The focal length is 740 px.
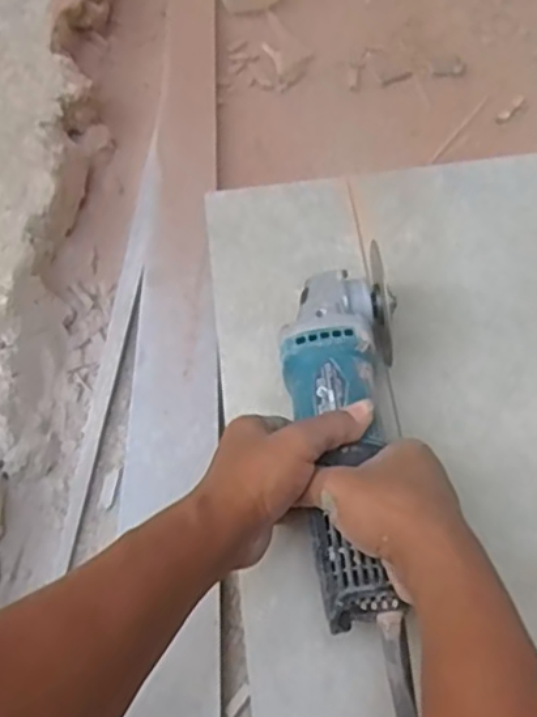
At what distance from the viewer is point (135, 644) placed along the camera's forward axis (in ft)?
1.05

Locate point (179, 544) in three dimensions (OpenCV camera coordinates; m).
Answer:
(-0.044, 0.092, 0.358)

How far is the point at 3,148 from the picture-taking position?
27.59 inches

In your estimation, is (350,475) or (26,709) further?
(350,475)

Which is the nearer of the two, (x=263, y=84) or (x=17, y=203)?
(x=17, y=203)

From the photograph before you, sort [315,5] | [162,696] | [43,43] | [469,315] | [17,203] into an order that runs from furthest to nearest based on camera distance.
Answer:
[315,5], [43,43], [17,203], [469,315], [162,696]

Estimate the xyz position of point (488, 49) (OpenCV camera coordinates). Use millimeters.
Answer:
(239, -334, 838)

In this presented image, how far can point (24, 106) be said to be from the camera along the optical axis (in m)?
0.72

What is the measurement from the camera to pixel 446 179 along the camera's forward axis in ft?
2.13

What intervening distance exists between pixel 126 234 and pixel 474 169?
0.33 m

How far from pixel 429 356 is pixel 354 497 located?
19.5cm

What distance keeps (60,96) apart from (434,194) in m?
0.37

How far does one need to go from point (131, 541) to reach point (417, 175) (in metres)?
0.44

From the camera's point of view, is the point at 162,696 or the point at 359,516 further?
the point at 162,696

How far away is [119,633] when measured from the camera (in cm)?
30.7

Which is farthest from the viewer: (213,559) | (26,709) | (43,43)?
(43,43)

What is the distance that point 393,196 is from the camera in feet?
2.12

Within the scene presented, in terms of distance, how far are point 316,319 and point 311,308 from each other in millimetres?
11

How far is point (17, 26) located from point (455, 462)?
2.030 feet

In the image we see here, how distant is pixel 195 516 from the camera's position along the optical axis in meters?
0.38

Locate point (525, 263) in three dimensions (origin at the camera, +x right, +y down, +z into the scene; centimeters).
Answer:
(20.9, -7.6, 61.0)

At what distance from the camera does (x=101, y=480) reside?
60.6 centimetres

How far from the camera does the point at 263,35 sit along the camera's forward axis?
0.86 meters
